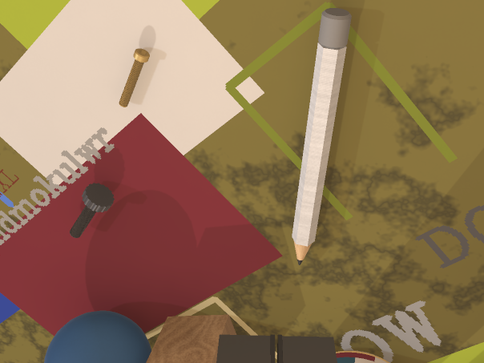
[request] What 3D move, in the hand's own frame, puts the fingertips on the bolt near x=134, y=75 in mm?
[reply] 57 mm to the left; 43 mm up; 118 mm forward.
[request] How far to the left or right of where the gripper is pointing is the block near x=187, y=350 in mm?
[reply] 41 mm to the left.
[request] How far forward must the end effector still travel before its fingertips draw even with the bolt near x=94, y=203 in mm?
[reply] Approximately 123 mm.
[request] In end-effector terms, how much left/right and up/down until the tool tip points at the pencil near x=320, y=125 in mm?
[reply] 18 mm to the right; 29 mm up.
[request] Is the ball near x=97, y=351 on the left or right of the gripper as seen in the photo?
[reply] Left.
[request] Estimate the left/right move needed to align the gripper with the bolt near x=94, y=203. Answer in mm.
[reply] 82 mm to the left.
